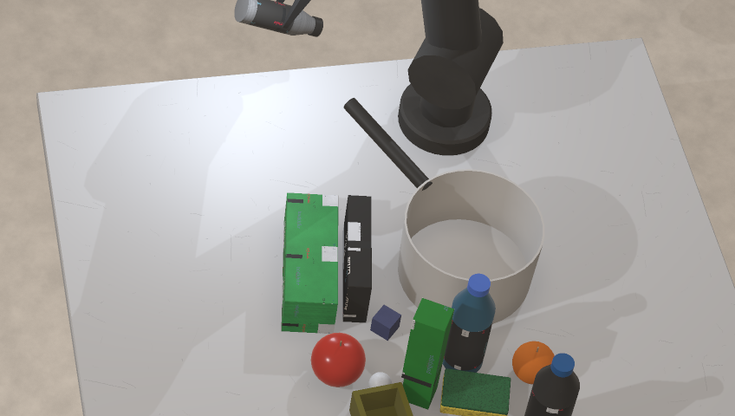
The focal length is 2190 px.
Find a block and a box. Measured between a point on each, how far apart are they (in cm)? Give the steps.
Block: at (386, 322), depth: about 307.9 cm
Box: at (357, 259), depth: about 307.1 cm
Offset in the image plane: about 9.8 cm
Depth offset = 307.9 - 307.1 = 0.8 cm
Straight-line distance = sqrt(offset in the image plane^2 + depth offset^2) = sqrt(9.8^2 + 0.8^2) = 9.8 cm
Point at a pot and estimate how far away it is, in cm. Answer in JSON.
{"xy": [462, 230], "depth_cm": 322.7}
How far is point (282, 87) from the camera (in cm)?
336.8
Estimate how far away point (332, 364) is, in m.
2.991
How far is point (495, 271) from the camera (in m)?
3.185
